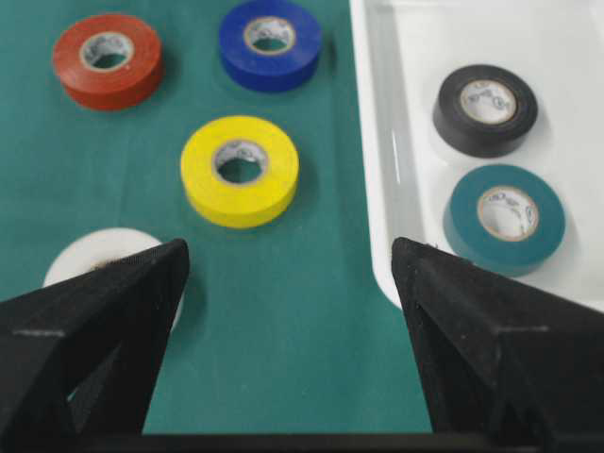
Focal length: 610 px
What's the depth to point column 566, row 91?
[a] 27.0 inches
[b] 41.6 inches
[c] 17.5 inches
c
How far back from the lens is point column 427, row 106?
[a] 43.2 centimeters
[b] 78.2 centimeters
a
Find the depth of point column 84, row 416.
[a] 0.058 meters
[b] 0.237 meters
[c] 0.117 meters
c
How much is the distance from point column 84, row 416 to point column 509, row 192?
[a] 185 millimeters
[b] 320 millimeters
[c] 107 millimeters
b
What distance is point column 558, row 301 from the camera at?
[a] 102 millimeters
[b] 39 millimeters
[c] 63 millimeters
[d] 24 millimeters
a
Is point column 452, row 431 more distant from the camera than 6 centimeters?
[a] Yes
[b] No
a
